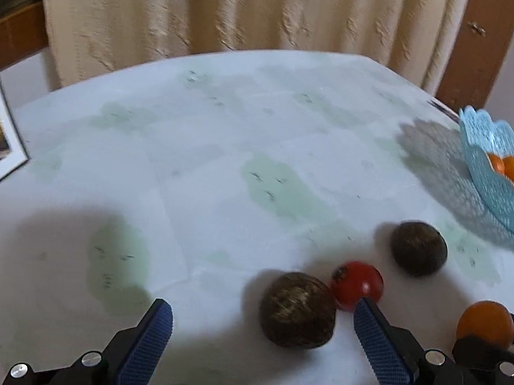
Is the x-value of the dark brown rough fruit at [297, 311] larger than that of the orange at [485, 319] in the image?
no
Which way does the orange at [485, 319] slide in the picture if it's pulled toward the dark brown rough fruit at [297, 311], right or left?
left
